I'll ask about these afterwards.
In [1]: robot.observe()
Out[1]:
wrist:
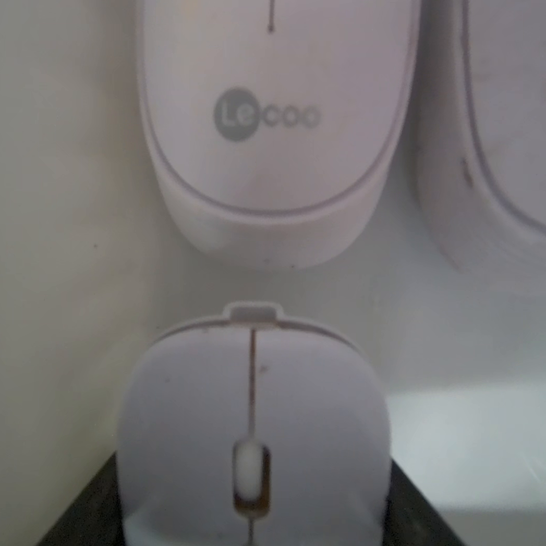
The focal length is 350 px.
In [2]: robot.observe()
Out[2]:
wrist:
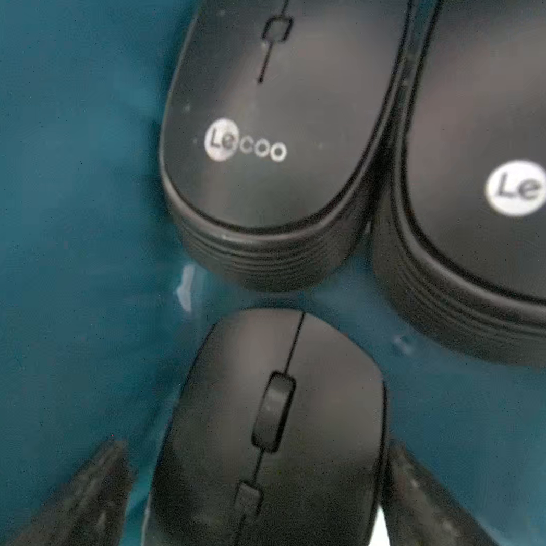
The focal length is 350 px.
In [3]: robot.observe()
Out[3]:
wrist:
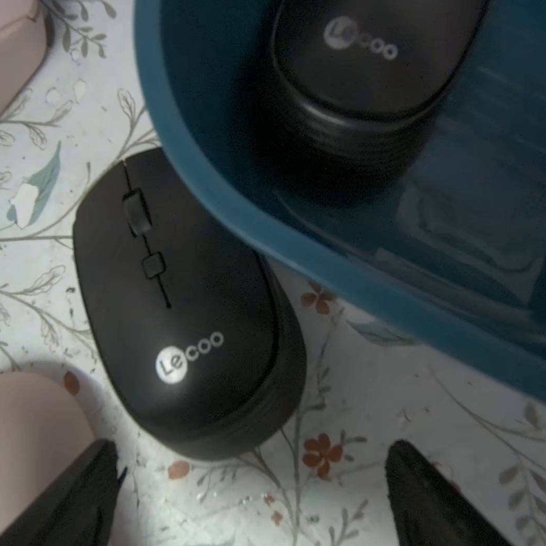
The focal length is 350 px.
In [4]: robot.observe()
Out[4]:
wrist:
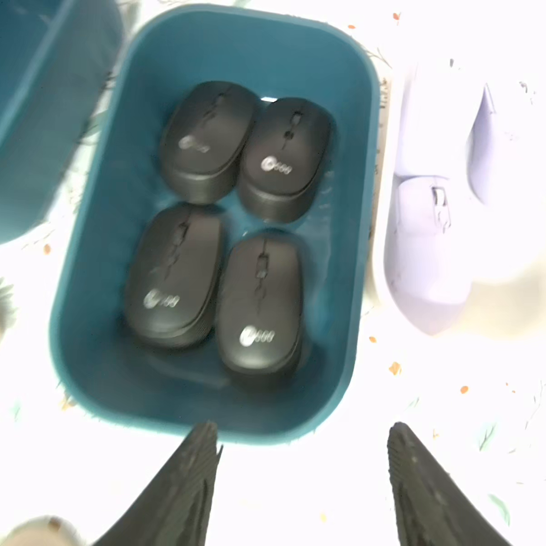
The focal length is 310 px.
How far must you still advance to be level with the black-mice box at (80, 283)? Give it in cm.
Close to 9.1 cm.
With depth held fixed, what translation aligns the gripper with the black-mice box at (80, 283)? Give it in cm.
About 13.0 cm to the left and 0.1 cm up.
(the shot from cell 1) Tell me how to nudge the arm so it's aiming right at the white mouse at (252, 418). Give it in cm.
You'd go 0.0 cm to the left and 3.4 cm up.
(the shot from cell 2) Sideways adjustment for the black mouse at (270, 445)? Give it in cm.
Just about 0.4 cm to the right.
